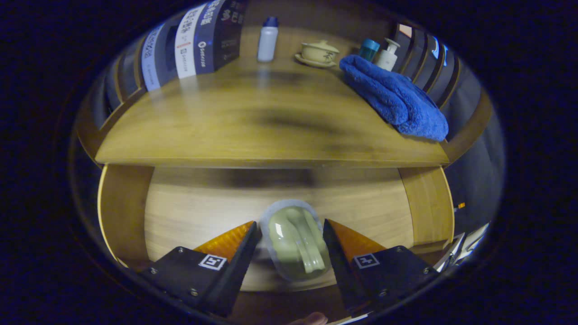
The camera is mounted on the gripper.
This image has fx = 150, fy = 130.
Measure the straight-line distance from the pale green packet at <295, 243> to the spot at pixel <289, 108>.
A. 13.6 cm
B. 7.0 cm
A
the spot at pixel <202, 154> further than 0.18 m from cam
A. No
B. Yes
A
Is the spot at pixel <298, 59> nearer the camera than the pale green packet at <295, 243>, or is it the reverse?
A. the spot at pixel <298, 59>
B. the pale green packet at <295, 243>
B
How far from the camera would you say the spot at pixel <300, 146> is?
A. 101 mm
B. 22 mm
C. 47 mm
A
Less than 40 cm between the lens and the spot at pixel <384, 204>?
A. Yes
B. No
A
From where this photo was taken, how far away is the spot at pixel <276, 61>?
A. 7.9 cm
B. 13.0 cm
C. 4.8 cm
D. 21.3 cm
D
